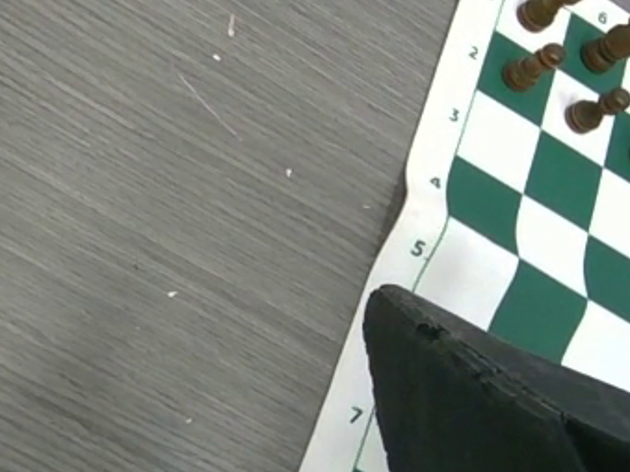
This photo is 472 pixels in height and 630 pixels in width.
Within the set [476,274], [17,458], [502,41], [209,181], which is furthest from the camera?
[502,41]

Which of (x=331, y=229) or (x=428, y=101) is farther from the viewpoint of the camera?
(x=428, y=101)

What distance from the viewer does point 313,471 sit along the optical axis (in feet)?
0.982

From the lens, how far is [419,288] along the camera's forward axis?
1.121 feet

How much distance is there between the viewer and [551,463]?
0.090 meters

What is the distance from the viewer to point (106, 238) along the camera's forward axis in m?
0.283

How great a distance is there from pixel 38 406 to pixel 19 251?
0.053 meters

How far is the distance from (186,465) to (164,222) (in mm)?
88

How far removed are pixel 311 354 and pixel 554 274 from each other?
12.4 centimetres

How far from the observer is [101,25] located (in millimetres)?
304

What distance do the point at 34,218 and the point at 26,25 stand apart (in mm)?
77

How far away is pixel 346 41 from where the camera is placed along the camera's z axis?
1.181ft

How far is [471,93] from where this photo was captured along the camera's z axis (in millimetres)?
385

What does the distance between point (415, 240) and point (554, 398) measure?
0.800ft

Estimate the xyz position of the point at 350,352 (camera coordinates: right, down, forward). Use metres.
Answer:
(0.012, 0.044, 0.320)

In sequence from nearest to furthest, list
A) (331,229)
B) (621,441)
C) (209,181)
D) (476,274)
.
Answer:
(621,441), (209,181), (331,229), (476,274)

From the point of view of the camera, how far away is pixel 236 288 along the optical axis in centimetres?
30.4

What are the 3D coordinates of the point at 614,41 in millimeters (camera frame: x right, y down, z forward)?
(137, -92, 411)

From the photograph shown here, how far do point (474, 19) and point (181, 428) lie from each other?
9.40 inches

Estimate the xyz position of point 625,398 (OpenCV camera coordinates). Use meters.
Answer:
(0.034, 0.018, 0.101)

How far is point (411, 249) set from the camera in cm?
34.0

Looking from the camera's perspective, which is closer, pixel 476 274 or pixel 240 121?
pixel 240 121

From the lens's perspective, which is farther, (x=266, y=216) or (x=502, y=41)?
(x=502, y=41)
